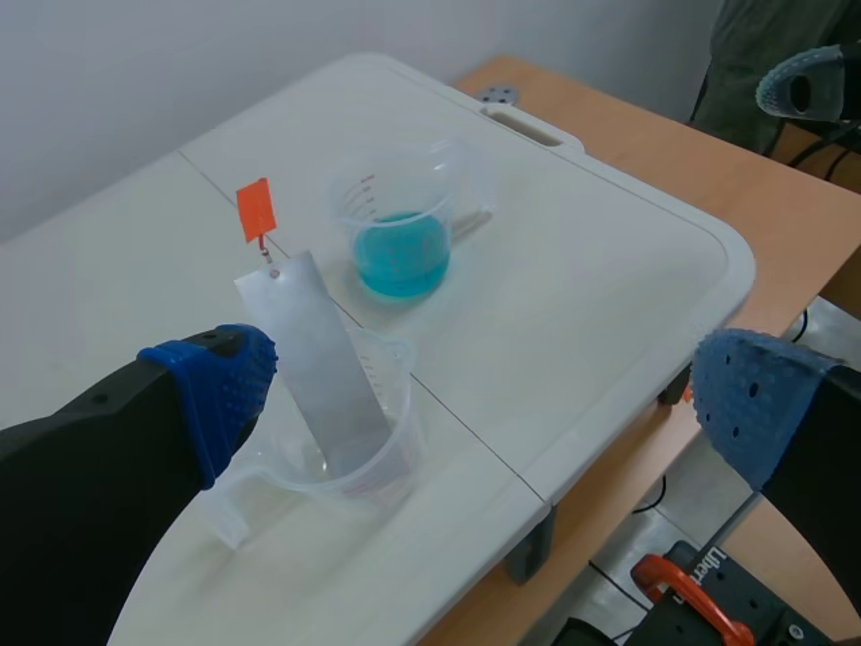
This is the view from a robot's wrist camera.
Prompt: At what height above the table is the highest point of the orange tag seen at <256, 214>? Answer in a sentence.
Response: The top of the orange tag seen at <256, 214> is 15.0 centimetres above the table.

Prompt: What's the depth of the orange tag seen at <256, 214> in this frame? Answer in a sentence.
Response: Seen from the camera, the orange tag seen at <256, 214> lies at a depth of 29.4 centimetres.

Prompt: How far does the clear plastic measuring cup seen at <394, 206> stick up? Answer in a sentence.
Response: In this pose, the height of the clear plastic measuring cup seen at <394, 206> is 8.0 centimetres.

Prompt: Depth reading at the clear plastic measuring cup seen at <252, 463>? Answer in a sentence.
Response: In this image, the depth of the clear plastic measuring cup seen at <252, 463> is roughly 27.9 centimetres.

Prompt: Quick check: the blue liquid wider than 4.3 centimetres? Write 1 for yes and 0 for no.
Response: 1

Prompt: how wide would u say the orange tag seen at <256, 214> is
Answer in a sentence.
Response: Edge to edge, the orange tag seen at <256, 214> spans 1.9 centimetres.

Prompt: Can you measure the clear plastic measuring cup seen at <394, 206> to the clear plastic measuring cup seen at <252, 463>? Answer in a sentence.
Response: The vector from the clear plastic measuring cup seen at <394, 206> to the clear plastic measuring cup seen at <252, 463> has a length of 25.3 centimetres.

